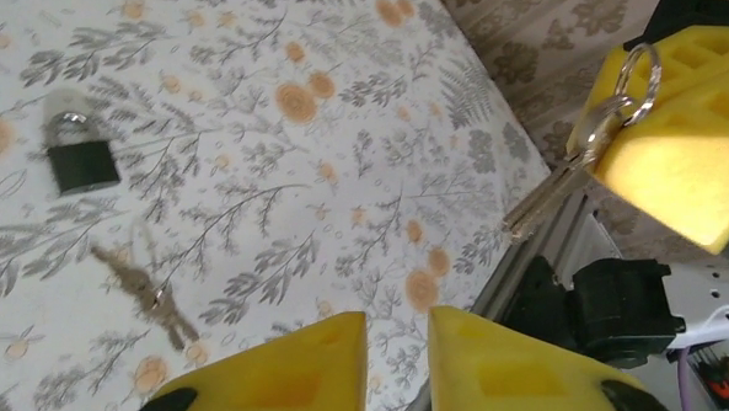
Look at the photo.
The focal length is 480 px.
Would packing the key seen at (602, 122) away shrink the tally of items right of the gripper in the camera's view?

yes

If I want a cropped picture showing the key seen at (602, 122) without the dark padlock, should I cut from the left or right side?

left

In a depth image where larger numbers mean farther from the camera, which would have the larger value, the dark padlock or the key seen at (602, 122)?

the dark padlock

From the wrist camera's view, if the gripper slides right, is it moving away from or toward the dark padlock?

away from

